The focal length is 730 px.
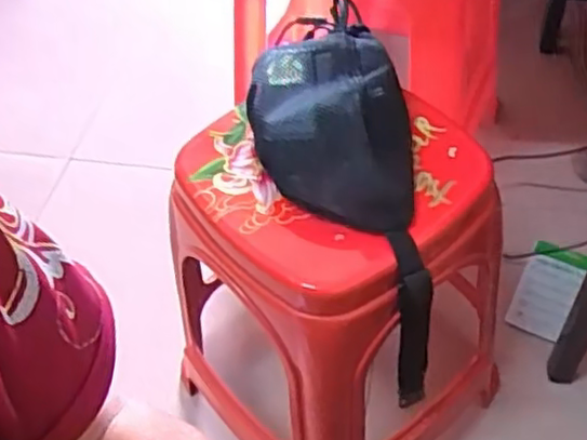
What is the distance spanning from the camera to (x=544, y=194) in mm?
1200

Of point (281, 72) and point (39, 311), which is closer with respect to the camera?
point (39, 311)

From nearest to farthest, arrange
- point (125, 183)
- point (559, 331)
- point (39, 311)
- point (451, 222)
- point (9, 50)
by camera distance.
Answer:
point (39, 311), point (451, 222), point (559, 331), point (125, 183), point (9, 50)

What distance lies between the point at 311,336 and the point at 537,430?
0.548 metres

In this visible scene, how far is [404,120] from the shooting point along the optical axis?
67.4cm

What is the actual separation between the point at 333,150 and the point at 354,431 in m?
0.308

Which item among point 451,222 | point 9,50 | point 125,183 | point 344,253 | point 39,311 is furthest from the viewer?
point 9,50

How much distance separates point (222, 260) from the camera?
680 millimetres

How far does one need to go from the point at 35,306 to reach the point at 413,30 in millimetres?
788

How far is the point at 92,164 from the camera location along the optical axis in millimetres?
1317

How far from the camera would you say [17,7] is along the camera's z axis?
59.22 inches

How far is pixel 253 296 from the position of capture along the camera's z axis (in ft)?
2.171

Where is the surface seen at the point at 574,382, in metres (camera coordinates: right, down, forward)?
(0.398, 0.230, 1.021)

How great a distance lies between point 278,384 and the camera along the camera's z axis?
1135 mm

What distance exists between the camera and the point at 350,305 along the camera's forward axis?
634 millimetres

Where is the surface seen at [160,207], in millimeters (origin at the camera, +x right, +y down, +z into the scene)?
(-234, -23, 1304)

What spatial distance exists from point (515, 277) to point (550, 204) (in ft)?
0.594

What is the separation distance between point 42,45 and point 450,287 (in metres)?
1.107

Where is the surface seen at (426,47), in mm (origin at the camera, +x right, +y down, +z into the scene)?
(185, -241, 1008)

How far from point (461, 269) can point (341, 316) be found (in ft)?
0.614

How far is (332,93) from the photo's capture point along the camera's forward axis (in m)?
0.656

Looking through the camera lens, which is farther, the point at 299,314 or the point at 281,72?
the point at 281,72

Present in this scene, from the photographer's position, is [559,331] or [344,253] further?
[559,331]
